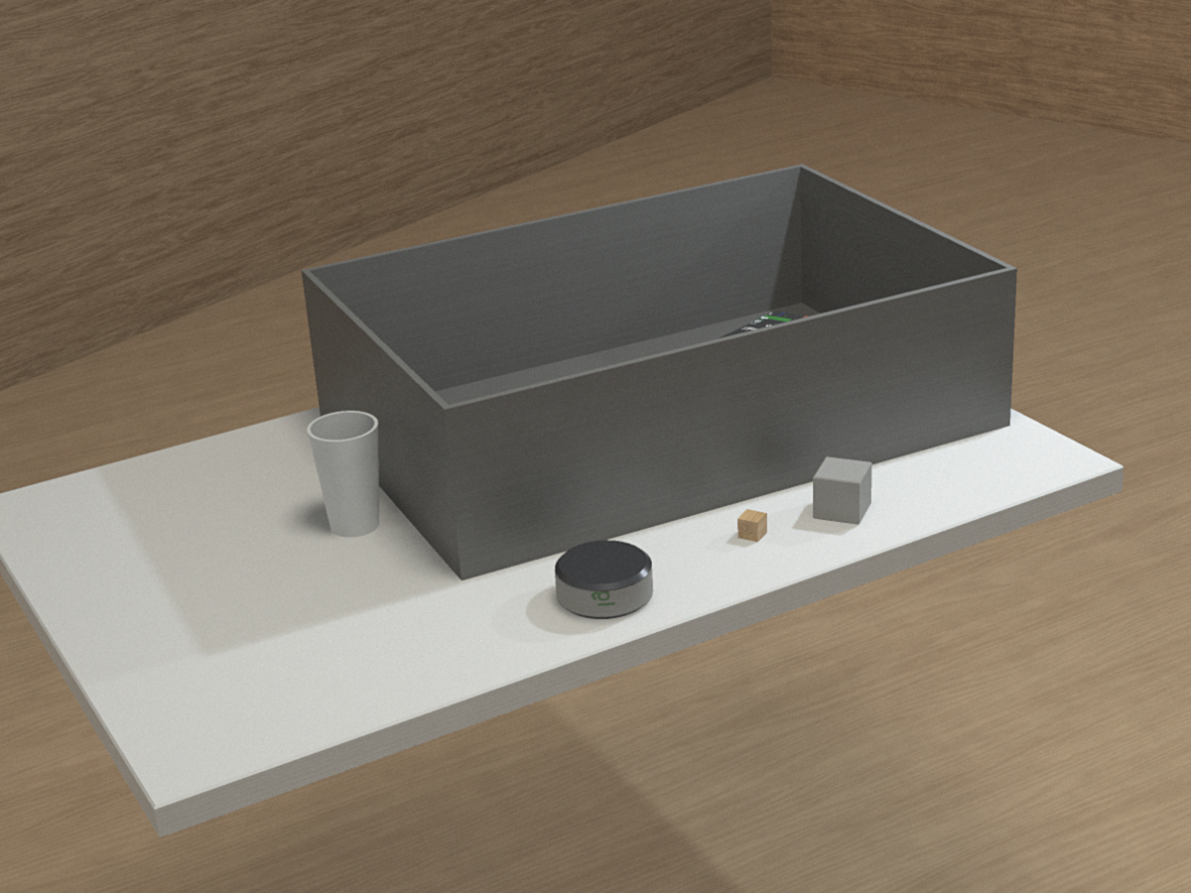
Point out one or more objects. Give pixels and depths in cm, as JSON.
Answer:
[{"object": "cup", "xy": [347, 470], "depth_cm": 176.3}]

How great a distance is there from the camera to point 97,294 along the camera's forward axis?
14.345 ft

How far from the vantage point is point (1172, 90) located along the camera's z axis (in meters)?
5.311

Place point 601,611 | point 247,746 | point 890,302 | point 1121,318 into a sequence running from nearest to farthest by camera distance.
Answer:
point 247,746
point 601,611
point 890,302
point 1121,318

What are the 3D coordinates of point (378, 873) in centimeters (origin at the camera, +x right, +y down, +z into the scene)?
(-30.0, 59.2, 265.2)

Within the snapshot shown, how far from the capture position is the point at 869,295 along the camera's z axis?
2.111 metres

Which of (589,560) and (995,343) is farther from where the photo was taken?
(995,343)

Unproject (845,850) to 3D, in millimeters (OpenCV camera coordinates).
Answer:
(344, 558, 2640)

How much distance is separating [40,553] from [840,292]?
0.921 meters

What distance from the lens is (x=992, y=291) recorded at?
6.098ft

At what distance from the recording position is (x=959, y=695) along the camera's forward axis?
9.727 feet

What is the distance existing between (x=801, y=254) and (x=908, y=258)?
0.227 m

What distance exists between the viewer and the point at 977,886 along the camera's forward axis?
2.557 m

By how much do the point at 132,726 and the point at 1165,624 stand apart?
80.52 inches

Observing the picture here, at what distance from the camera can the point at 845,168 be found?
5.311 metres

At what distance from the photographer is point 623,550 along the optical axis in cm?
167.8

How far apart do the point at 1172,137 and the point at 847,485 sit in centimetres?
397.0

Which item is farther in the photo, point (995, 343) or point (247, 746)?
point (995, 343)
